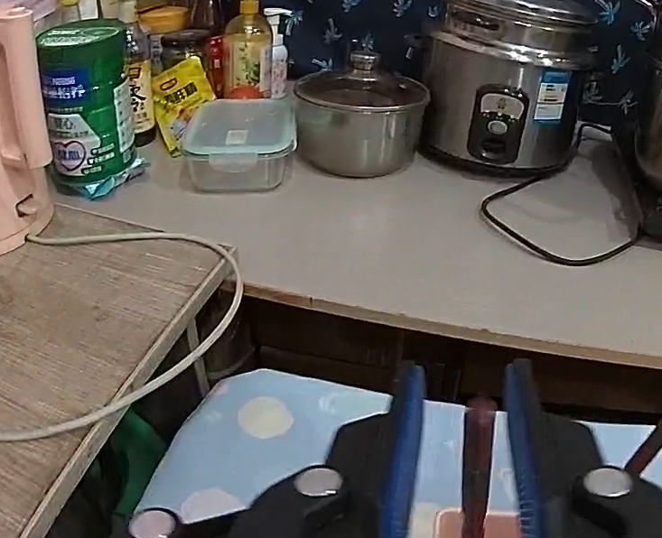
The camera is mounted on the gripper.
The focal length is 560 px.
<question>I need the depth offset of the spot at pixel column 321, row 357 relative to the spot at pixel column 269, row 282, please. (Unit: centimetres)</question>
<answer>Around 13.6cm.</answer>
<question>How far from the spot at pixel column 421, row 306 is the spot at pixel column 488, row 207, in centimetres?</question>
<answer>Around 23.2cm.</answer>
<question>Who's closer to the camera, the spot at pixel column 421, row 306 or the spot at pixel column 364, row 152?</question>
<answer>The spot at pixel column 421, row 306.</answer>
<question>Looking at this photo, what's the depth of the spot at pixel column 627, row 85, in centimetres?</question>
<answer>Around 86.9cm.</answer>
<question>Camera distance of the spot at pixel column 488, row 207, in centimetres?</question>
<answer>Around 69.1cm.</answer>
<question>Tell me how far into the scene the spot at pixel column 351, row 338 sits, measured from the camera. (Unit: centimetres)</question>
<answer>Around 64.8cm.</answer>
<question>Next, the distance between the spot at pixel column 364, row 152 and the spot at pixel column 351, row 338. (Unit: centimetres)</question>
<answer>Around 24.9cm.</answer>
